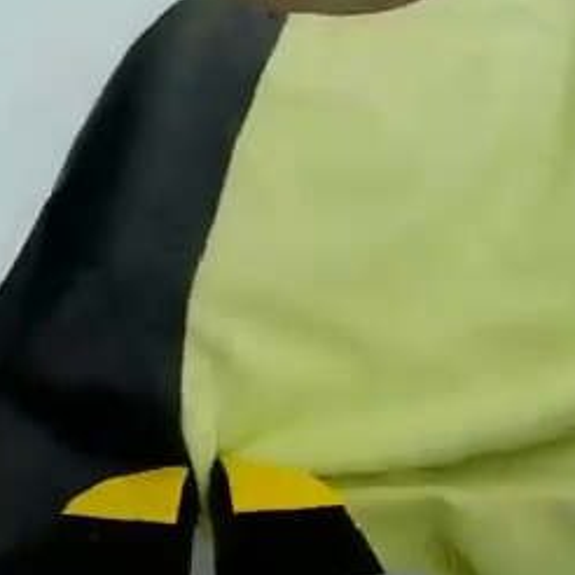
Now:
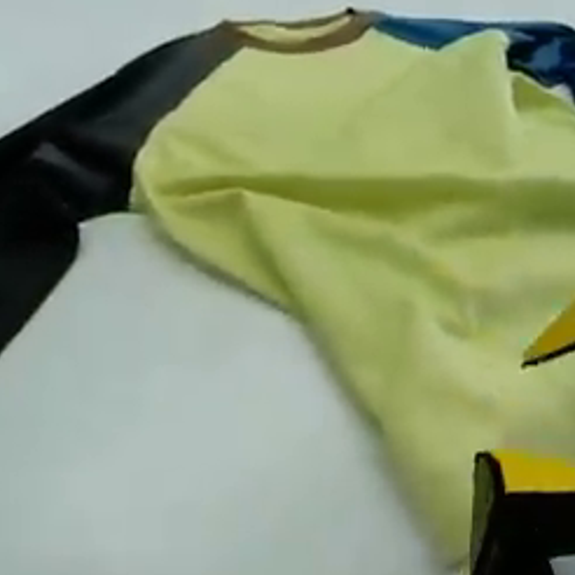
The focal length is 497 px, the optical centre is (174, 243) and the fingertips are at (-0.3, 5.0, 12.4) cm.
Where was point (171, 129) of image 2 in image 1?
[223, 296]
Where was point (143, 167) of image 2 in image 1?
[197, 428]
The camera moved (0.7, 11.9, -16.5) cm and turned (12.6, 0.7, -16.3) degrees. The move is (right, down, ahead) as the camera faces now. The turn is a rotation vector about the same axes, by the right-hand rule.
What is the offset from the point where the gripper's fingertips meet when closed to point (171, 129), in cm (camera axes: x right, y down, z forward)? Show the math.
Match in image 1: (223, 296)
Lens distortion: small
Without the rotation = (223, 296) rotated by (-12.6, -0.7, 16.3) degrees = (186, 421)
Shift in y = 421 − 129 = 292 px
Pixels from centre = 421 − 243 = 178 px
Depth = (focal length × move down − pixels from centre × move ahead) ÷ shift = (497 × 11.9 − 178 × (-16.5)) ÷ 292 = (5914.3 − (-2937)) ÷ 292 = 8851.3 ÷ 292 = 30.3 cm
Right of the camera ≈ -0.2 cm
Down from the camera ≈ -7.1 cm
From the fingertips = (right, down, depth) − fingertips = (-0.2, -7.1, 30.3) − (-0.3, 5.0, 12.4) = (0.1, -12.1, 17.9) cm
Between the fingers? no
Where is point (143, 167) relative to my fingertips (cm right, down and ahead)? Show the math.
Match in image 1: (197, 428)
Lens distortion: small
Without the rotation = (197, 428) rotated by (-12.6, -0.7, 16.3) degrees = (118, 562)
Shift in y = 562 − 167 = 395 px
Pixels from centre = 562 − 243 = 319 px
Depth = (focal length × move down − pixels from centre × move ahead) ÷ shift = (497 × 11.9 − 319 × (-16.5)) ÷ 395 = (5914.3 − (-5263.5)) ÷ 395 = 11177.8 ÷ 395 = 28.3 cm
Right of the camera = (x − centre x) × depth ÷ focal length = (143 − 174) × 28.3 ÷ 497 = -1.8 cm
Down from the camera = (y − centre y) × depth ÷ focal length = (167 − 243) × 28.3 ÷ 497 = -4.3 cm
From the fingertips = (right, down, depth) − fingertips = (-1.8, -4.3, 28.3) − (-0.3, 5.0, 12.4) = (-1.5, -9.3, 15.9) cm
Between the fingers? no
